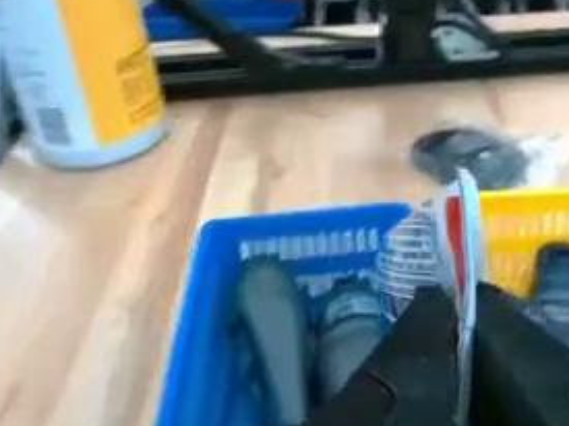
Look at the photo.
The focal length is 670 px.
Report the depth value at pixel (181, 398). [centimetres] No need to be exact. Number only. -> 28
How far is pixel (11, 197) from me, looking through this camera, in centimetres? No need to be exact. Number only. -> 54
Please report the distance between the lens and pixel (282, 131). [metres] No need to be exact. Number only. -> 0.58
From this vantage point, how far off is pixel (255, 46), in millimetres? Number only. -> 628
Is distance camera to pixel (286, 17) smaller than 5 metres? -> Yes.
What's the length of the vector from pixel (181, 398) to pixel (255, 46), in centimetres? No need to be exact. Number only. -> 42
